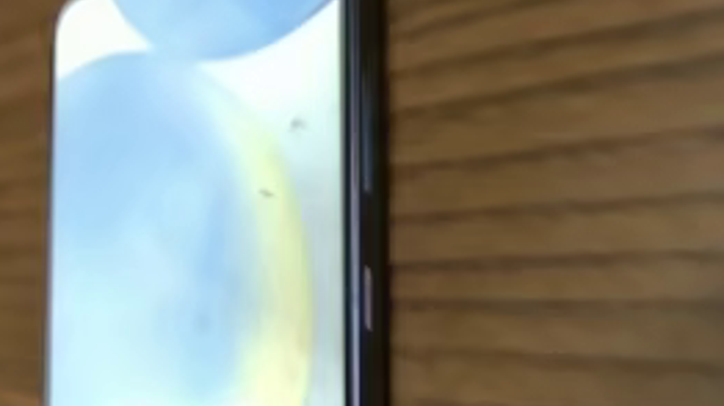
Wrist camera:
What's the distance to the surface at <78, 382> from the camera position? about 16.1 cm
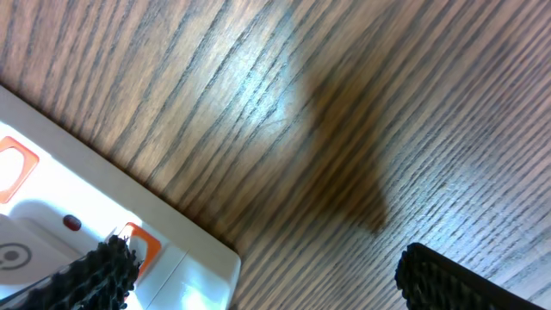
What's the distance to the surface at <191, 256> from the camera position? about 10.5 cm
